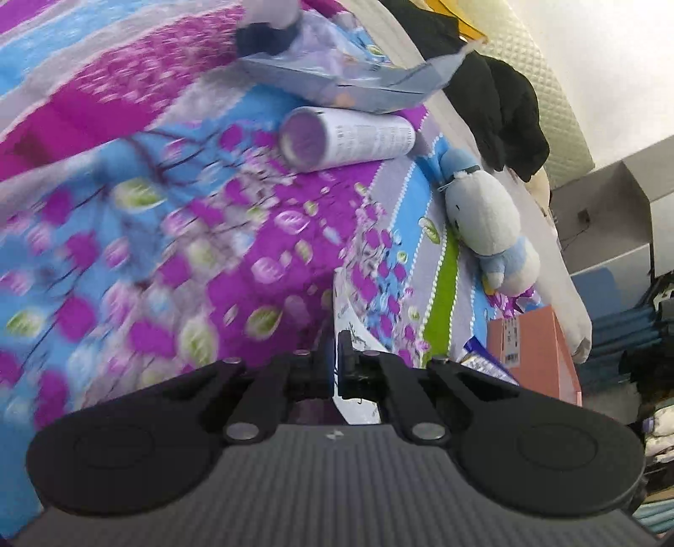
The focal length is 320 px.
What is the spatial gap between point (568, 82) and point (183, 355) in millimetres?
2183

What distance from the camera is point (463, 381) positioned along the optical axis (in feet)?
0.288

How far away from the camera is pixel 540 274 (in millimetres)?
667

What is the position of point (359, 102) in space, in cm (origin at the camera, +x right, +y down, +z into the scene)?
(2.1, -15.7, 27.7)

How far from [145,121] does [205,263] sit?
0.369 feet

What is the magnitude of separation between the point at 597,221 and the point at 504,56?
137.9 centimetres

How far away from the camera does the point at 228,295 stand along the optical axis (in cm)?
18.2

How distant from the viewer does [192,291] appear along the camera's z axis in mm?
165

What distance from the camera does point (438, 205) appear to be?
46.2 centimetres

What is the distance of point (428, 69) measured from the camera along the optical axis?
291mm

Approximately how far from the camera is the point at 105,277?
5.07 inches

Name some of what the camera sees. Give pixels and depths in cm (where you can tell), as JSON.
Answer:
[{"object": "white shrimp snack packet", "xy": [346, 324]}, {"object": "pink box", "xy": [534, 349], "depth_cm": 36.6}, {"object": "pale blue tissue pack", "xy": [337, 80], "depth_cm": 24.1}, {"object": "white spray can", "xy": [349, 139], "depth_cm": 26.5}]

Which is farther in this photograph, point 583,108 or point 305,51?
point 583,108

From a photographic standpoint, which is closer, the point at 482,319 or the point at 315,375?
the point at 315,375

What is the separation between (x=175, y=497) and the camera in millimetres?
37

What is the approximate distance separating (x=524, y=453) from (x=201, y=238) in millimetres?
185

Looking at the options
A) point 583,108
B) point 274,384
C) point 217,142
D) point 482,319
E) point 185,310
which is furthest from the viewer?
point 583,108

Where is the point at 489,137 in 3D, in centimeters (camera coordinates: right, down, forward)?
(35.6, -29.8, 63.4)
